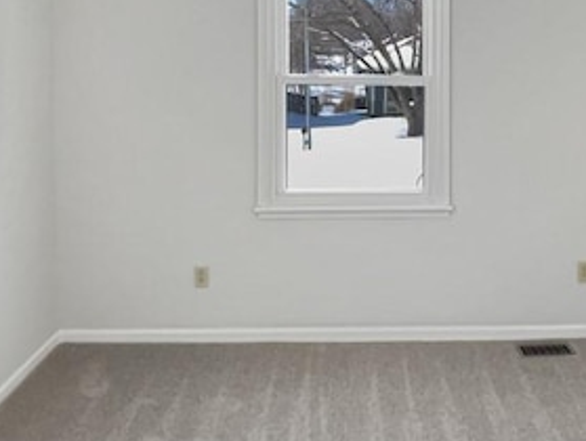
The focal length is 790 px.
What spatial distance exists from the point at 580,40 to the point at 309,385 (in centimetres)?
220

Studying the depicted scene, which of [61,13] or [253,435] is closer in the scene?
[253,435]

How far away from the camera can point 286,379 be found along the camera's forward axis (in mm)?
3746

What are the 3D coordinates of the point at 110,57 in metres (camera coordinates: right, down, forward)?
(-0.92, -0.84, 4.03)

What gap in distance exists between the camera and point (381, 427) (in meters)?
3.24

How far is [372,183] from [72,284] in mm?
1647

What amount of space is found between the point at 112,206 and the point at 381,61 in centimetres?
158

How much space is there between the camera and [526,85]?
395 centimetres

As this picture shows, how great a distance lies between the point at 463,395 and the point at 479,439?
405mm

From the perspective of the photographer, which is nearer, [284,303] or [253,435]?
[253,435]

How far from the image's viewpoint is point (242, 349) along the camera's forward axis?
4139mm

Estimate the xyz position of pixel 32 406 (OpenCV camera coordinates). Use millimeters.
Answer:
(-1097, 779, 3561)

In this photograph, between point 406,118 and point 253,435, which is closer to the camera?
point 253,435

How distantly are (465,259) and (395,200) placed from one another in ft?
1.58

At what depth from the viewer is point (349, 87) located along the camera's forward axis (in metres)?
4.05

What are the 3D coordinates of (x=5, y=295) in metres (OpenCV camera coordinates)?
(-1.25, 0.31, 3.64)

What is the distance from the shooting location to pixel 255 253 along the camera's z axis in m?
4.17

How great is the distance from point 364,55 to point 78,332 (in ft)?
6.80

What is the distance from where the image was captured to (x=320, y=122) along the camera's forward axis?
4093 millimetres

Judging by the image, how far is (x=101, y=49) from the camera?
4031 millimetres

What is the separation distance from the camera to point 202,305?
13.9 ft
